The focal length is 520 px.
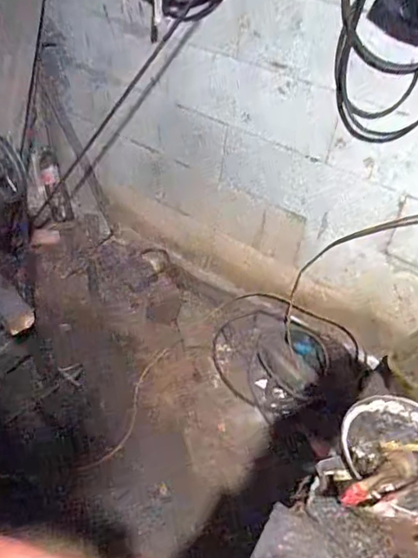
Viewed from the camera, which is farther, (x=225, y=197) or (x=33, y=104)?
(x=33, y=104)

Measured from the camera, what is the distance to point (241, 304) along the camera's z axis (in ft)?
6.22

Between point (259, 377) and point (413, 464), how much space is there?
3.393 feet

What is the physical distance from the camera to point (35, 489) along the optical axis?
1410 millimetres

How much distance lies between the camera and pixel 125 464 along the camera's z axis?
4.879ft

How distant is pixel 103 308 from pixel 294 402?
2.550 ft

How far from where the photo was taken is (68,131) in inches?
81.06

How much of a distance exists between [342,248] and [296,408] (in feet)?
1.71

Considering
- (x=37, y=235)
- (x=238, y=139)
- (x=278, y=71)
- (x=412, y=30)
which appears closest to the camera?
(x=412, y=30)

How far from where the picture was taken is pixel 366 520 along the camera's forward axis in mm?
706

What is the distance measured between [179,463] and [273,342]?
0.54 metres

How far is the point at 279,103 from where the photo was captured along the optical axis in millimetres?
1481

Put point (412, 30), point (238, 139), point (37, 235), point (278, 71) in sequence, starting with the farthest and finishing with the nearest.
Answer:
point (37, 235) > point (238, 139) > point (278, 71) > point (412, 30)

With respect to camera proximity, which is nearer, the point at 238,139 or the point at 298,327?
the point at 238,139

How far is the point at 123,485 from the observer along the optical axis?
1454 mm

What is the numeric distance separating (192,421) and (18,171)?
86.6 centimetres

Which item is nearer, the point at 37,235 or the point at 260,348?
the point at 260,348

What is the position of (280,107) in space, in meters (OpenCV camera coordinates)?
(0.204, -0.485, 1.490)

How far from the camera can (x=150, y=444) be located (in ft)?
5.00

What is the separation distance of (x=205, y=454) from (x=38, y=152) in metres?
1.41

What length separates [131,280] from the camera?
6.531ft

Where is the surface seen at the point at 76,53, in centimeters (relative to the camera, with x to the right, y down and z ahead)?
(-45.0, -76.1, 176.2)

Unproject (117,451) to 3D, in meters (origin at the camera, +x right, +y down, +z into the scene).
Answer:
(-0.270, 0.508, 1.502)
